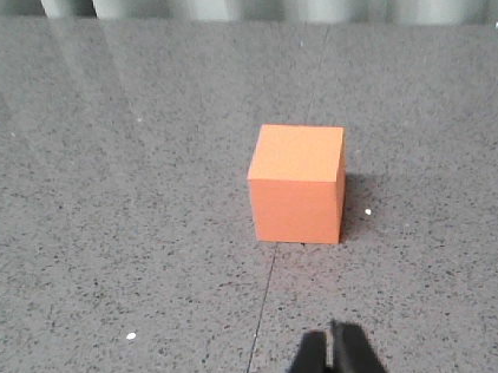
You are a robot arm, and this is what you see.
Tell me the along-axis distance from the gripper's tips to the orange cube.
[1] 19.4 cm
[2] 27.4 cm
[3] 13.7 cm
[2]
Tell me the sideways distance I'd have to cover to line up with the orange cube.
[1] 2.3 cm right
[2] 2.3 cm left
[2]
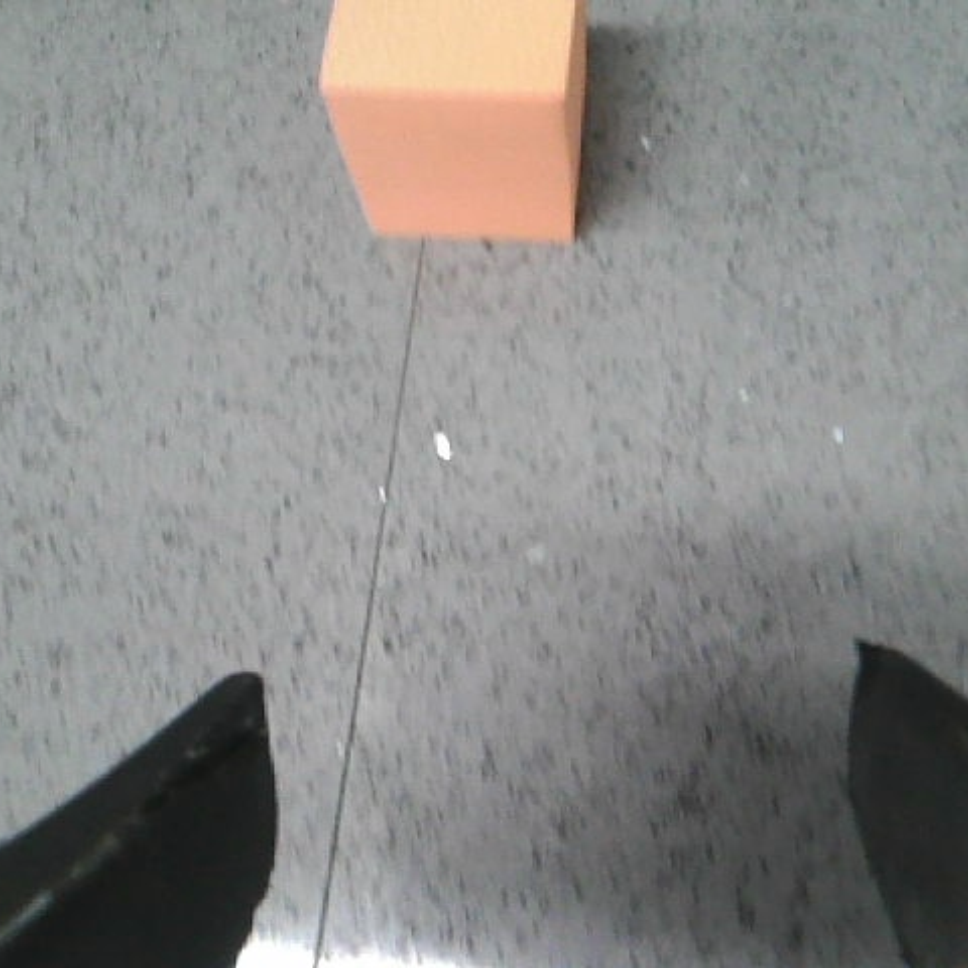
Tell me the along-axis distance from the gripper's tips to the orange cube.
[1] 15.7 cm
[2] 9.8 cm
[1]
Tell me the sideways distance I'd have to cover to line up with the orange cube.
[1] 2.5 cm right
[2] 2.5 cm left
[2]
